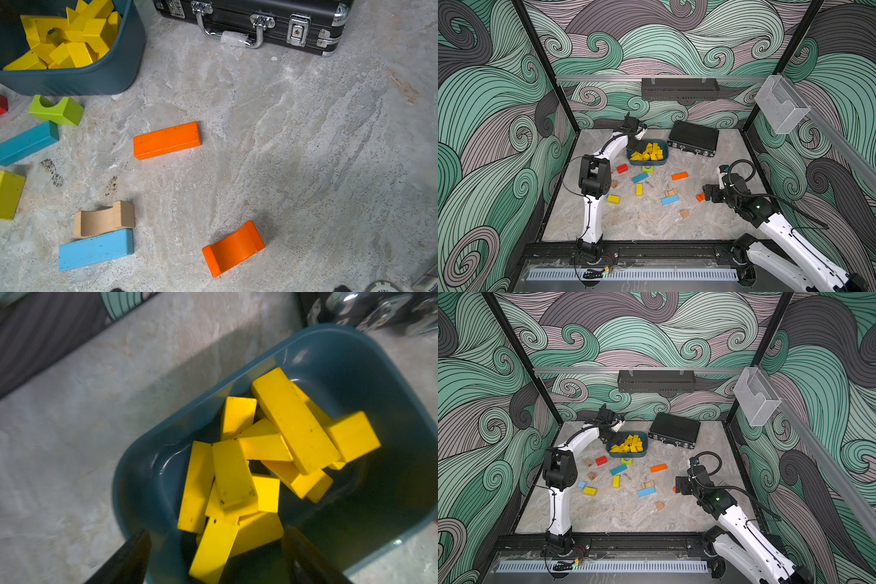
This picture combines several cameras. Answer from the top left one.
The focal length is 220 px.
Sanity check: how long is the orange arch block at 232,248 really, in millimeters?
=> 59 mm
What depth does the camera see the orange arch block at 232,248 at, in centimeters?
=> 24.0 cm
